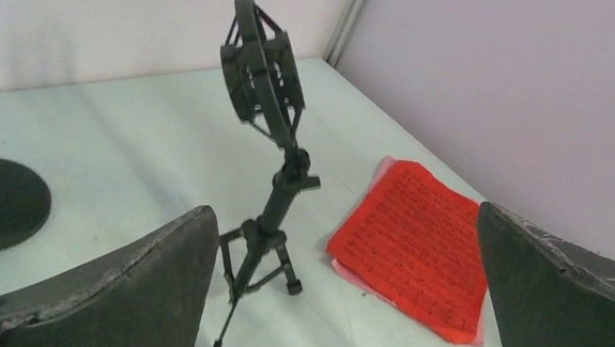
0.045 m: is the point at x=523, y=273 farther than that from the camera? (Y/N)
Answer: Y
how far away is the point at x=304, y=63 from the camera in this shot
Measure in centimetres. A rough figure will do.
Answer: 92
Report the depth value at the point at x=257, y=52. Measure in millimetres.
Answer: 270
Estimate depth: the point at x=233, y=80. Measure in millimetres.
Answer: 280
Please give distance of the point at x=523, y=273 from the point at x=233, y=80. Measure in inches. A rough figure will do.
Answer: 8
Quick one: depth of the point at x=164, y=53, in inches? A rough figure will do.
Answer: 28
